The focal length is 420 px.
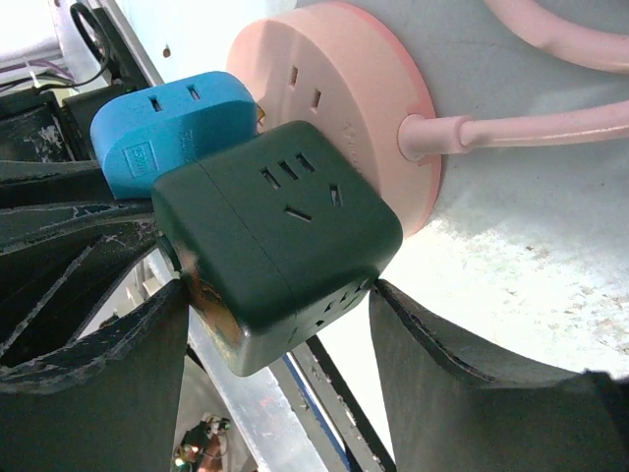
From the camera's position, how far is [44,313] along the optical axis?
13.3 cm

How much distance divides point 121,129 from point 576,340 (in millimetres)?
154

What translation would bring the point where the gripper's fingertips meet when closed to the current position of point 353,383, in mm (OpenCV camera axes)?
(37, 80, 134)

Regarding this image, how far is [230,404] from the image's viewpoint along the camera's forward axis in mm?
714

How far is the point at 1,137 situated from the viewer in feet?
0.94

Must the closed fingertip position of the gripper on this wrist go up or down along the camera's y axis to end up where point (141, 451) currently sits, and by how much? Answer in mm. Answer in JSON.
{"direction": "down", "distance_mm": 22}

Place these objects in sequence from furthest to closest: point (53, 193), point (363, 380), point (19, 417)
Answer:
point (363, 380) → point (53, 193) → point (19, 417)

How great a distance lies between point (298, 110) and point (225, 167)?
4.0 centimetres

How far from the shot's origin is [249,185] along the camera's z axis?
4.73 inches

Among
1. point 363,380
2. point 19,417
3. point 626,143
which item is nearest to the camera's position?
point 19,417

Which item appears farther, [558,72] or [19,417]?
[558,72]

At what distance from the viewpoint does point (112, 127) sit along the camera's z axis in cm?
12.7

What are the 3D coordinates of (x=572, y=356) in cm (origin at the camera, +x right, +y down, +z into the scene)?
(8.1, 3.8, 13.8)

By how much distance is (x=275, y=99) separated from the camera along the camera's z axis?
154 millimetres

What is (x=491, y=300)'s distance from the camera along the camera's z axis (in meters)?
0.15

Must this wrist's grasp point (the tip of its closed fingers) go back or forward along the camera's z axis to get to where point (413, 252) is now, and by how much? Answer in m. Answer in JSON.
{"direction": "forward", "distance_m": 0.029}

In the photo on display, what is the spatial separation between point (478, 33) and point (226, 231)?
86 mm

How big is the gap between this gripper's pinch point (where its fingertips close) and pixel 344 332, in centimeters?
12.2

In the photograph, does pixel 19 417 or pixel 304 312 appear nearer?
pixel 19 417

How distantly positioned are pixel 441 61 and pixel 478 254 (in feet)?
0.21

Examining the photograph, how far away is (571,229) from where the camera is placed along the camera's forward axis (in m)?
0.12

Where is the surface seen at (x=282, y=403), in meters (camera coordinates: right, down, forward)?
(-0.034, 0.173, 0.435)

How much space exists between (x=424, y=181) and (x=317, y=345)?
0.19 metres

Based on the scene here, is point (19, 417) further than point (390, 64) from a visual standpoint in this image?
No

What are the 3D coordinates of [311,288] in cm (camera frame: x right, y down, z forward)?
(-0.1, 1.4, 11.1)

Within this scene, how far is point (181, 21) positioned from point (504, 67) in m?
0.21

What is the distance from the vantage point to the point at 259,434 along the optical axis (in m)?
0.61
